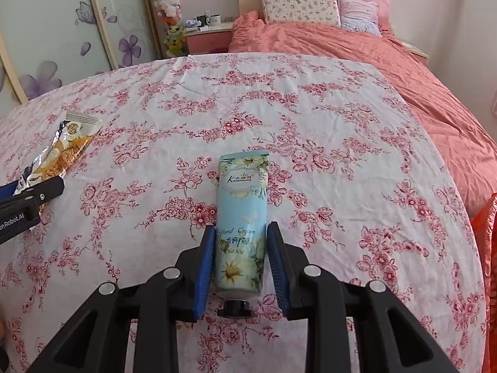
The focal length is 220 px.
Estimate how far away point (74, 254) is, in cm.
12.2
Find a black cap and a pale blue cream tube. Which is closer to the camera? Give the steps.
Black cap: at (234, 308), depth ≈ 9.1 cm
Pale blue cream tube: at (244, 172), depth ≈ 13.3 cm
Depths: 9.1 < 13.3
Answer: black cap
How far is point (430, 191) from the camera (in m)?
0.139
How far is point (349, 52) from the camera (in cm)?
106.2
